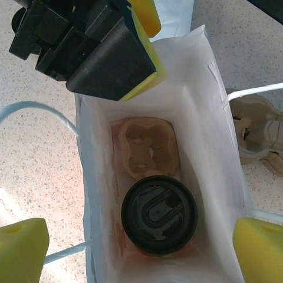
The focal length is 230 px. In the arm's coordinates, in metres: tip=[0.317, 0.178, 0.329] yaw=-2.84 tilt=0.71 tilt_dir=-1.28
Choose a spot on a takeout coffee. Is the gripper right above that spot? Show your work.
Takeout coffee: pixel (160, 215)
Where the gripper would land: (138, 212)
Error right in the picture ≈ 0.023 m
Error up in the picture ≈ -0.002 m
Picture right, in the arm's axes = (cos(yaw), sin(yaw)) = (cos(-2.84), sin(-2.84)) = (-0.955, -0.297)
Picture up, in the arm's axes = (-sin(yaw), cos(yaw)) = (0.297, -0.955)
Move = error right × picture right + error up × picture up = 0.023 × (-0.955, -0.297) + (-0.002) × (0.297, -0.955) = (-0.023, -0.005) m
Goal = tip + move = (0.317, 0.178) + (-0.023, -0.005) = (0.294, 0.173) m
Distance to move = √((-0.023)² + (-0.005)²) = 0.024 m
Lined up (within 0.02 m)? 0.024 ≥ 0.02, so no
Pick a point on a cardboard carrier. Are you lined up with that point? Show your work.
Cardboard carrier: pixel (145, 146)
Where the gripper would land: (138, 212)
Error right in the picture ≈ 0.015 m
Error up in the picture ≈ 0.108 m
Picture right, in the arm's axes = (cos(yaw), sin(yaw)) = (cos(-2.84), sin(-2.84)) = (-0.955, -0.297)
Picture up, in the arm's axes = (-sin(yaw), cos(yaw)) = (0.297, -0.955)
Move = error right × picture right + error up × picture up = 0.015 × (-0.955, -0.297) + 0.108 × (0.297, -0.955) = (0.018, -0.108) m
Goal = tip + move = (0.317, 0.178) + (0.018, -0.108) = (0.335, 0.070) m
Distance to move = √(0.018² + (-0.108)²) = 0.109 m
Lined up (within 0.02 m)? 0.109 ≥ 0.02, so no
